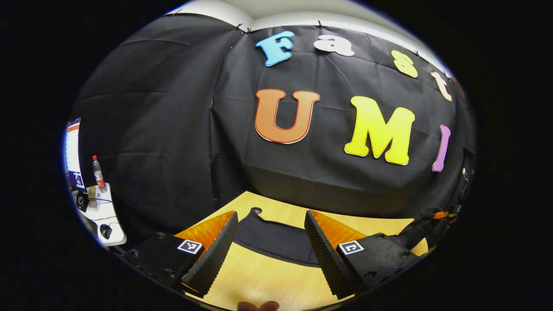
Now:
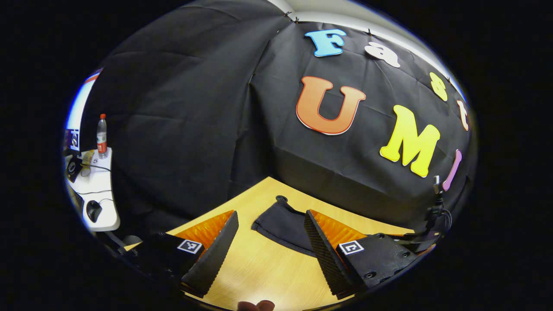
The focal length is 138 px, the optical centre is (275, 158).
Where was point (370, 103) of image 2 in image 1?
[325, 101]
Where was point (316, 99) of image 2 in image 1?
[272, 111]
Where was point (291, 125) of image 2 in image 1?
[253, 141]
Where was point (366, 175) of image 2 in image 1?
[336, 175]
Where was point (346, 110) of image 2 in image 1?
[301, 115]
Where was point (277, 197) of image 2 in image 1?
[252, 209]
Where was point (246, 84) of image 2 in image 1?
[208, 108]
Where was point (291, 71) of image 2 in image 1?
[246, 87]
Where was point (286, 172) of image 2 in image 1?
[259, 184]
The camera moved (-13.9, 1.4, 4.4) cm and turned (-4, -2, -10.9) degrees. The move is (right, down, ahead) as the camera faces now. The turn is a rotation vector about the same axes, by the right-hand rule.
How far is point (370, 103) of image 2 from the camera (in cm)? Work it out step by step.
Same point in image 1: (325, 101)
Lens distortion: too large to triangulate
Depth by eye ≈ 48.6 cm
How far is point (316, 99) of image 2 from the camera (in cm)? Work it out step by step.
Same point in image 1: (272, 111)
Lens distortion: too large to triangulate
Depth by eye ≈ 58.2 cm
